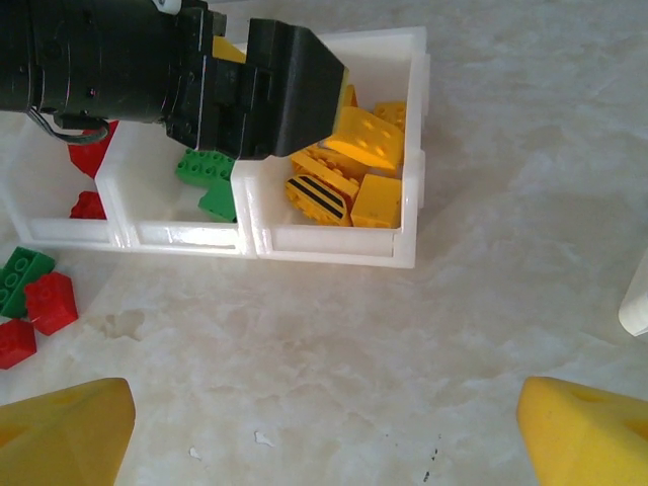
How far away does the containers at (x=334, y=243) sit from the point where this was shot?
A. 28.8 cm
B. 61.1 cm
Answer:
A
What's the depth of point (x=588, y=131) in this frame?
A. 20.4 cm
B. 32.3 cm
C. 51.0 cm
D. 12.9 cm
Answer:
B
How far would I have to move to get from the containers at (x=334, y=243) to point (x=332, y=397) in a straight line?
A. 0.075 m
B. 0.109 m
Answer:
B
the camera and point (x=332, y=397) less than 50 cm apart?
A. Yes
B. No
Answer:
A
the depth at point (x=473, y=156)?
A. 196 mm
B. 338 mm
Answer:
B
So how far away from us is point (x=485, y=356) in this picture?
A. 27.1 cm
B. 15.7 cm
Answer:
A
